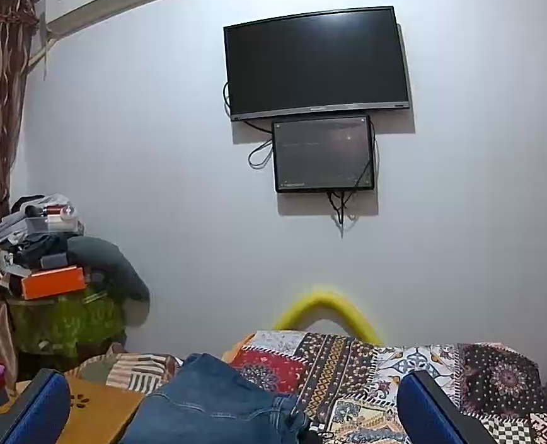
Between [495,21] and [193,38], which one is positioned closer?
[495,21]

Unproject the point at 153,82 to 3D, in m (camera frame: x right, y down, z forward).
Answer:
(-0.550, -0.675, 1.706)

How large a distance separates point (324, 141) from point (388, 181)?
29.6 cm

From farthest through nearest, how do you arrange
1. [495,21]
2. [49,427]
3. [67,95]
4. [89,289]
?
1. [67,95]
2. [89,289]
3. [495,21]
4. [49,427]

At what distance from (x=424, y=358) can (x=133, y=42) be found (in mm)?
1829

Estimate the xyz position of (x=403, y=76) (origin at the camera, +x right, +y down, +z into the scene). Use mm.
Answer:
(509, -568, 1374)

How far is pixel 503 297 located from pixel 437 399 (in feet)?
5.28

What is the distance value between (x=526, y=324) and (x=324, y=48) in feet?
4.63

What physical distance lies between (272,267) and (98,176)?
1.00 metres

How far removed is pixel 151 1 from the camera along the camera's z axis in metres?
1.67

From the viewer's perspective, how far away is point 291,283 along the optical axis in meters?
1.63

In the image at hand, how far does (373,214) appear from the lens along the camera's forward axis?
1516 millimetres

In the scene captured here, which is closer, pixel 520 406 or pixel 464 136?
pixel 520 406

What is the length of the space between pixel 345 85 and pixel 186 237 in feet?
3.13

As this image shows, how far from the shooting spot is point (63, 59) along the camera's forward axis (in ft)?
6.02

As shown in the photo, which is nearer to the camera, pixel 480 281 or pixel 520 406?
pixel 520 406

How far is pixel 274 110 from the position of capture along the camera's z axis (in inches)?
59.65

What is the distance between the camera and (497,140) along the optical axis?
1.35 m

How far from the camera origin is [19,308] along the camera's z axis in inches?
57.56

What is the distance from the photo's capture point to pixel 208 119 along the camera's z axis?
1.65m

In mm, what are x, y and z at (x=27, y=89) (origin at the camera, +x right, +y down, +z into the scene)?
(-1456, -863, 1925)

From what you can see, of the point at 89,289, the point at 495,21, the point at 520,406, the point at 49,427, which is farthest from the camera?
the point at 89,289

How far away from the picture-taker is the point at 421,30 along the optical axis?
1.38 m
